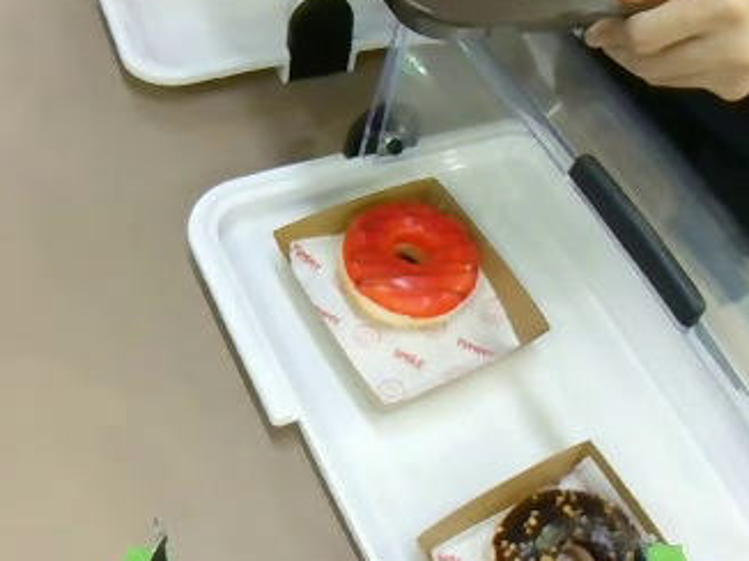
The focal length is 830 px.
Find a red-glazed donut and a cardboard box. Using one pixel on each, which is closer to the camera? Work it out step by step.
Red-glazed donut: pixel (412, 258), depth: about 53.1 cm
Cardboard box: pixel (545, 474), depth: about 46.6 cm
Depths: 46.6 < 53.1
Closer to the camera: cardboard box
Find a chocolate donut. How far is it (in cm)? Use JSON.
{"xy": [564, 546], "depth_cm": 44.1}
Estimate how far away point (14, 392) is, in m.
0.472
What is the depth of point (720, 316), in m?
0.530
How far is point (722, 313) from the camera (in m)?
0.533
